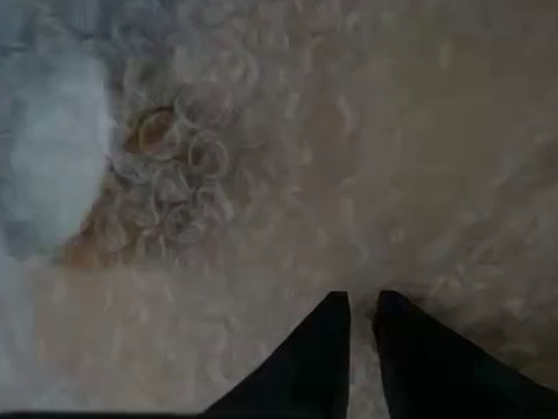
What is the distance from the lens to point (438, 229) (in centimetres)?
9.6

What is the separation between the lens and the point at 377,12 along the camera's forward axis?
109 millimetres

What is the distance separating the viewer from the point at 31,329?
15.6cm

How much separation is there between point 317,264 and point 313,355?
39mm

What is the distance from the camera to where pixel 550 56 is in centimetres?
8.9

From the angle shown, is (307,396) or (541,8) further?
(541,8)

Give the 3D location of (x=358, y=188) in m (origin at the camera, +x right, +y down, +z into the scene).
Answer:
(0.018, -0.005, 0.106)

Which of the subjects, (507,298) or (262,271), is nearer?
(507,298)

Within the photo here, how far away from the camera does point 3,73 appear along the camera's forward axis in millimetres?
138

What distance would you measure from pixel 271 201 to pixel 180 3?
0.211 feet

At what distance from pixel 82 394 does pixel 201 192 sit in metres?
0.07

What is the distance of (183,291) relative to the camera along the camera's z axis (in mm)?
129

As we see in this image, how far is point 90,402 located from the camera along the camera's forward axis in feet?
0.47

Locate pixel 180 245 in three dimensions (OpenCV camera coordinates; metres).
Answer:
(-0.026, 0.010, 0.130)

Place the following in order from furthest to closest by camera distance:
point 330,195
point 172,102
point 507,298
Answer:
point 172,102
point 330,195
point 507,298

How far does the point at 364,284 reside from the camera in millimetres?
103

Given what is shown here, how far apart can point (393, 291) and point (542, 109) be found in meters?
0.05

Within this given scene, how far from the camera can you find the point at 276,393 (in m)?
0.06

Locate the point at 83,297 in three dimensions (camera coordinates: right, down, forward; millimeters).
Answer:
(-59, 27, 146)

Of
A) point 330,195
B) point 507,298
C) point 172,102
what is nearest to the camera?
point 507,298

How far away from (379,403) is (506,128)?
63 millimetres

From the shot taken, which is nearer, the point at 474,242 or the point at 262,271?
the point at 474,242

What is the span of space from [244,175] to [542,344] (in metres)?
0.08
